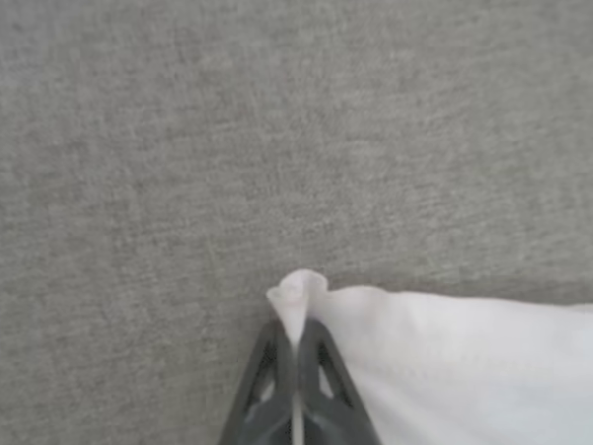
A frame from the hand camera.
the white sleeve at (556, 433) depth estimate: 0.116 metres.
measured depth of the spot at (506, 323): 0.118 metres.
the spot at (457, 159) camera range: 0.131 metres.
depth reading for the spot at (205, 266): 0.123 metres.
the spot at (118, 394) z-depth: 0.119 metres.
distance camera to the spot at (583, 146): 0.135 metres.
